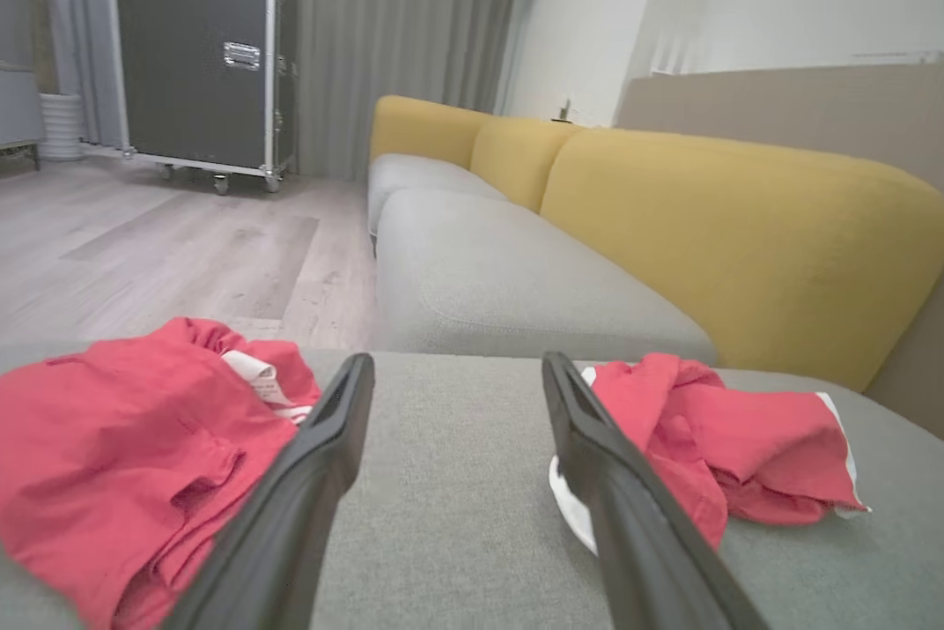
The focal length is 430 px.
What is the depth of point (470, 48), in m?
3.149
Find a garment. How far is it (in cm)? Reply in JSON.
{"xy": [116, 443], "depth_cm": 22.5}
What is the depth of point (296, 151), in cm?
313.6
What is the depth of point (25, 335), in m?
0.934
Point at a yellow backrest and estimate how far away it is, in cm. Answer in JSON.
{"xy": [785, 239], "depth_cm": 70.6}
